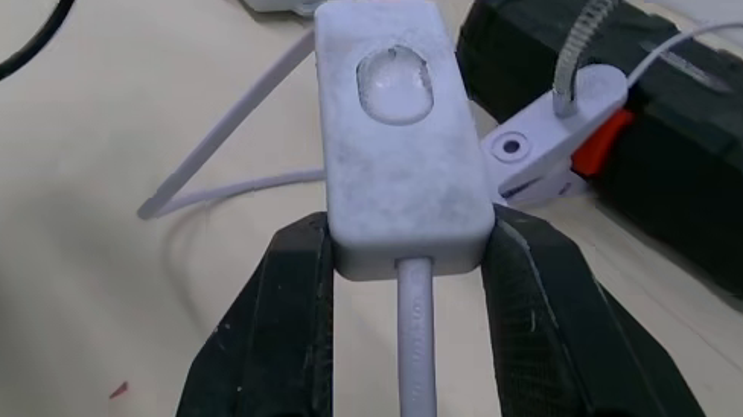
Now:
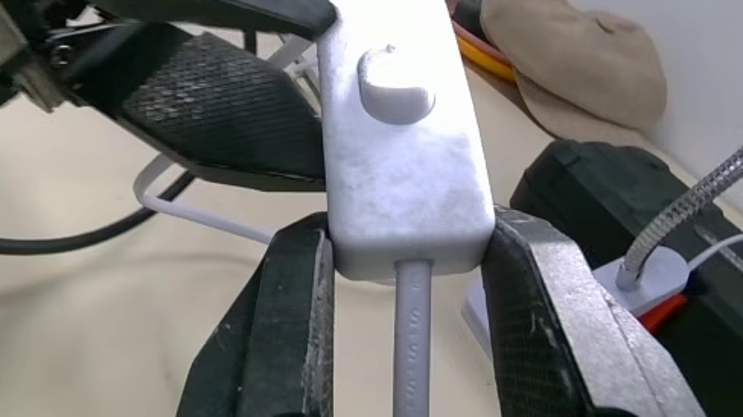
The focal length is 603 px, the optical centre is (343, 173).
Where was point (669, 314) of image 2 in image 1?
[617, 134]
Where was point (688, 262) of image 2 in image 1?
[628, 75]
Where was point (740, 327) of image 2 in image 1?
[688, 129]
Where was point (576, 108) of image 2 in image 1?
out of view
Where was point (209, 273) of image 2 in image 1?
[121, 183]
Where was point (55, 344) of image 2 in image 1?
out of view
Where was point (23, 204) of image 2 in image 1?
out of view
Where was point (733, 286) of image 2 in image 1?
[680, 91]
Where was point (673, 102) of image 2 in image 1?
out of view
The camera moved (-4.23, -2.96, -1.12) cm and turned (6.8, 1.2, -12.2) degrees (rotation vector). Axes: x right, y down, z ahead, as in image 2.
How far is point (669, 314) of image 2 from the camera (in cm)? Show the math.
Match in image 1: (617, 134)
Lens distortion: small
Without the rotation = (617, 134) rotated by (-6.8, -1.2, 12.2) degrees = (598, 262)
Shift in x = 598 - 669 = -71 px
Pixels from centre = 598 - 343 = 255 px
Depth = (focal length * move right - pixels from centre * move ahead) / shift = (603 * (-4.23) - 255 * (-1.12)) / (-71) = (-2550.69 - (-285.6)) / (-71) = -2265.09 / (-71) = 31.9 cm
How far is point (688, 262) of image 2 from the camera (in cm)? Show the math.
Match in image 1: (628, 75)
Lens distortion: small
Without the rotation = (628, 75) rotated by (-6.8, -1.2, 12.2) degrees = (618, 207)
Shift in x = 618 - 688 = -70 px
Pixels from centre = 618 - 343 = 275 px
Depth = (focal length * move right - pixels from centre * move ahead) / shift = (603 * (-4.23) - 275 * (-1.12)) / (-70) = (-2550.69 - (-308)) / (-70) = -2242.69 / (-70) = 32.0 cm
